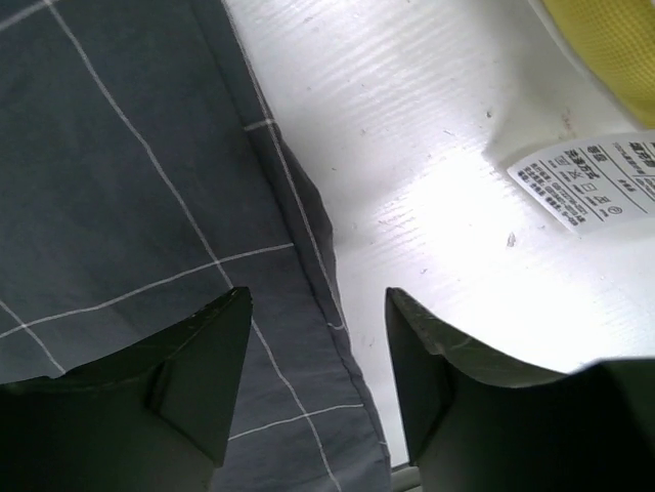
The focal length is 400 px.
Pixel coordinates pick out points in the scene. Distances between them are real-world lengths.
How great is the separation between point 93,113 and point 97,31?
0.092ft

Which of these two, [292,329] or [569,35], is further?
[292,329]

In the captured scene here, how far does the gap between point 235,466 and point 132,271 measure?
0.424ft

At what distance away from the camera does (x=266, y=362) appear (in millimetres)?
196

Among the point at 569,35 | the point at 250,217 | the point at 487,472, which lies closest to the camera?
the point at 487,472

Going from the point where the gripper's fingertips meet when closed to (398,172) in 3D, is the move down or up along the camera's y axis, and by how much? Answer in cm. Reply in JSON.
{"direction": "up", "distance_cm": 5.0}

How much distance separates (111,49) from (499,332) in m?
0.214

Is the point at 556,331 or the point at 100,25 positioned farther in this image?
the point at 556,331

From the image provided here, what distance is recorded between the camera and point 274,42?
14.7cm

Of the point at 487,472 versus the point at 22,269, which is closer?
the point at 487,472

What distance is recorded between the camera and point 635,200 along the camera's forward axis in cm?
14.9

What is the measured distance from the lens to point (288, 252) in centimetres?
17.6

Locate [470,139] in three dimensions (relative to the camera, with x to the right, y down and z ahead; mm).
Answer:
(58, -46, 166)

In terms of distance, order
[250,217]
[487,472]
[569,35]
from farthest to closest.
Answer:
[250,217] > [569,35] > [487,472]

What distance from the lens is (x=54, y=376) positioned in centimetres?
19.5

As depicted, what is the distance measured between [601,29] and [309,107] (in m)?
0.096

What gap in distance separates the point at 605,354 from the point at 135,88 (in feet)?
0.863

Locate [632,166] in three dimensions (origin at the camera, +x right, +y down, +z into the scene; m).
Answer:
(0.104, -0.029, 0.136)

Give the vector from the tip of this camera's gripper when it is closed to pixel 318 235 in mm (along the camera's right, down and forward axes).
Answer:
(1, -23, 27)

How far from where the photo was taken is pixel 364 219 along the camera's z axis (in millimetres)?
179

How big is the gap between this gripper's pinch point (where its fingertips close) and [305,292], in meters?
0.035

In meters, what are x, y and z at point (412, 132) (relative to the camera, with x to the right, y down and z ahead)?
(0.034, -0.049, 0.164)

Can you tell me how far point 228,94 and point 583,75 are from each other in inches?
5.47

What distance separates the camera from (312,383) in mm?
205

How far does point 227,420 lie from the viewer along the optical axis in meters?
0.121

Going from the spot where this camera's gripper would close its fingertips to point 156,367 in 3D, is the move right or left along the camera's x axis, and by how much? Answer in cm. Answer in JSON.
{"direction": "left", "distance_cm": 2.8}

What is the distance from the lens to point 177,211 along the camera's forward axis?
164 mm
